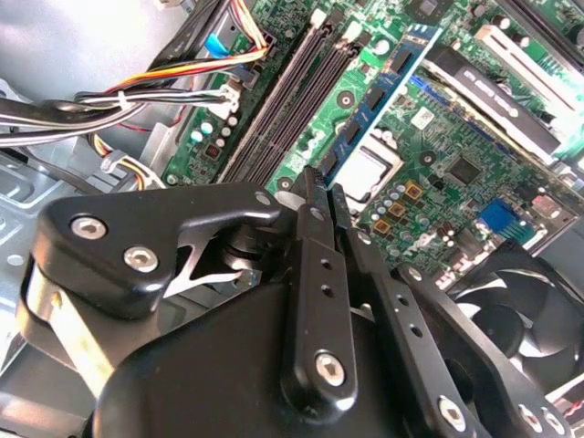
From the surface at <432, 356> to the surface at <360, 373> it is 1.7 centimetres.
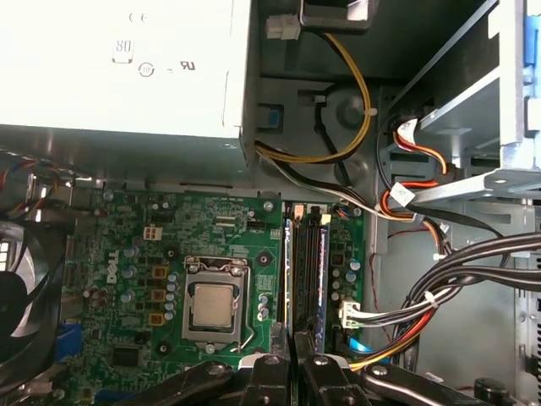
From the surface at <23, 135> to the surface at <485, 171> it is 32.6 centimetres.
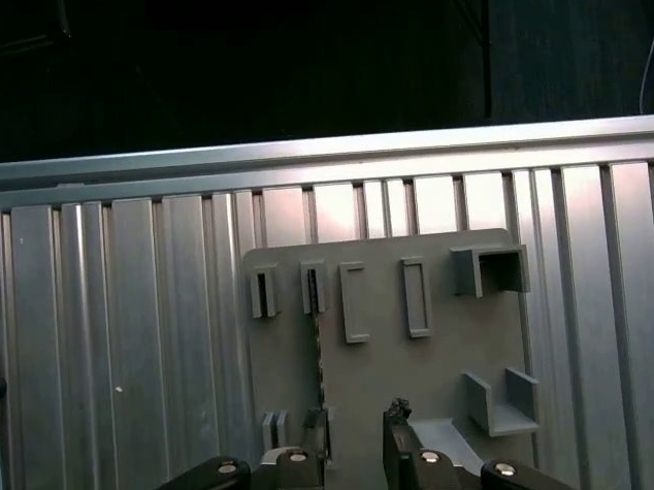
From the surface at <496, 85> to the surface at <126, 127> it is 104.7 centimetres.
